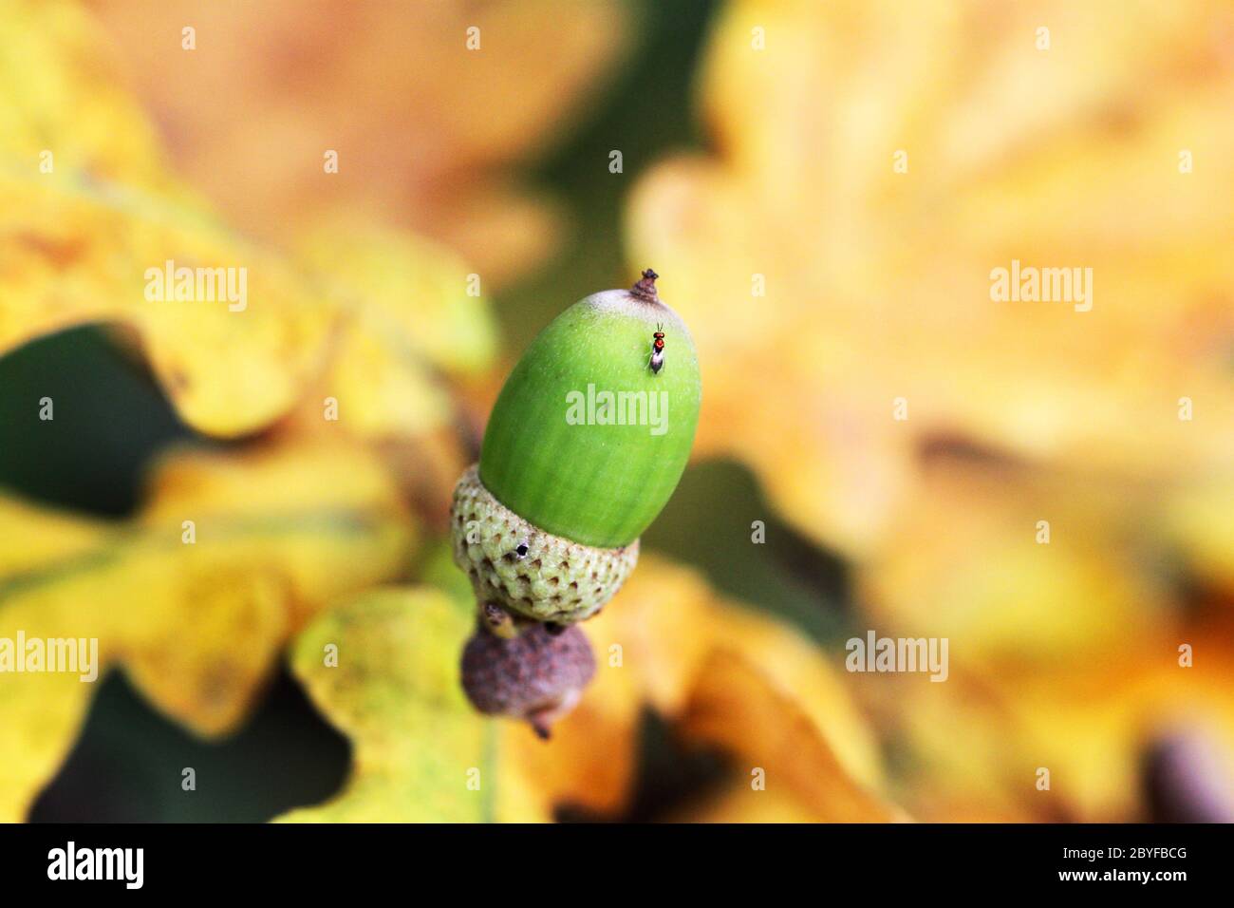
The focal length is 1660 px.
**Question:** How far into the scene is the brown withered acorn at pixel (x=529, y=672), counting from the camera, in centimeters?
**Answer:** Approx. 15.2 centimeters

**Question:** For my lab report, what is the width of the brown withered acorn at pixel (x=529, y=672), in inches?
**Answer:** Approx. 0.5 inches

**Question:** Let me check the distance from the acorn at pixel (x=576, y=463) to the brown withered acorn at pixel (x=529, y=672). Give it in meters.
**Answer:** Approx. 0.025 meters

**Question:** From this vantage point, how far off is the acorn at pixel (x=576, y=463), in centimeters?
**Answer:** Approx. 13.7 centimeters

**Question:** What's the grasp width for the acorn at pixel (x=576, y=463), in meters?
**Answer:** Approx. 0.016 meters

